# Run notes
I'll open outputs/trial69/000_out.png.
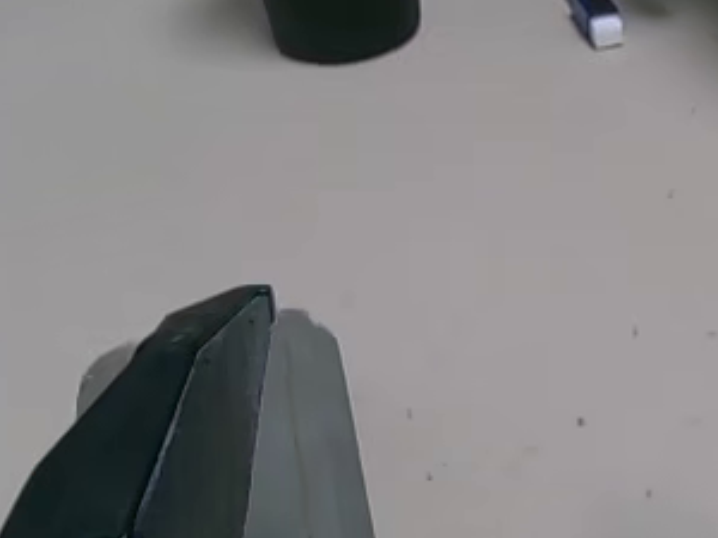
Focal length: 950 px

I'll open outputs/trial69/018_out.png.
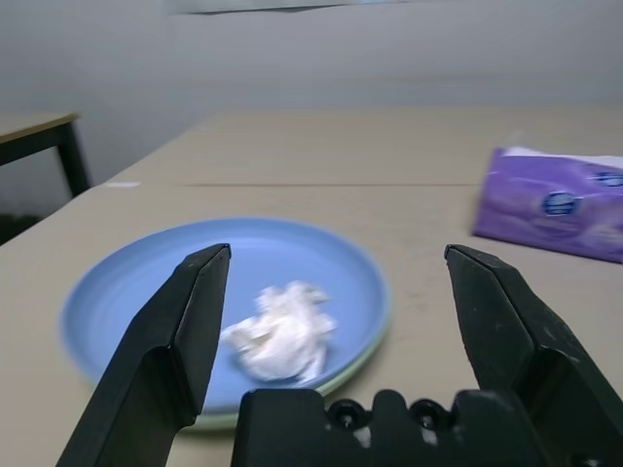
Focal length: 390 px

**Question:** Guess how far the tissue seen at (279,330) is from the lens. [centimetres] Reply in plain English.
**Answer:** It's 18.5 centimeters away.

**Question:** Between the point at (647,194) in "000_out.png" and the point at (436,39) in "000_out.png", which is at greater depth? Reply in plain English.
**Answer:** That's the point at (436,39) in "000_out.png".

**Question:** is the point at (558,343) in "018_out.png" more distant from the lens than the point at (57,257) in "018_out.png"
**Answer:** No.

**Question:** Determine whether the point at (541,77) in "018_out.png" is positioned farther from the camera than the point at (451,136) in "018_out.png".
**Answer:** Yes.

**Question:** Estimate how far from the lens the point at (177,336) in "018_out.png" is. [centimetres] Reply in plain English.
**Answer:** Estimated at 7.9 centimeters.

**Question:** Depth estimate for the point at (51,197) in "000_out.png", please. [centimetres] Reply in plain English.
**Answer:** It's 32.3 centimeters away.

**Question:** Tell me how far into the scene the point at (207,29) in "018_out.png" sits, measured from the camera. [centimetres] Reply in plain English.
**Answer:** Somewhere near 131.4 centimeters.

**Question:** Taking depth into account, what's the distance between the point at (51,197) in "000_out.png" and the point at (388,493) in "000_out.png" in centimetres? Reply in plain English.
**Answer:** Best guess: 17.5 centimeters.

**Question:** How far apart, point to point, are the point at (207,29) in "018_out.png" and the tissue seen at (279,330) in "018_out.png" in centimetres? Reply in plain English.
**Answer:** Just about 140.3 centimeters.

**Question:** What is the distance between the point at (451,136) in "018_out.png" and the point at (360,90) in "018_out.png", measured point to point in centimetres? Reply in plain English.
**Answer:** roughly 74.6 centimeters

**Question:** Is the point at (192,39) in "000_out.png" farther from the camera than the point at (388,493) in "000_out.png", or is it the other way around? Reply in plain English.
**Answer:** Looks like the point at (192,39) in "000_out.png".

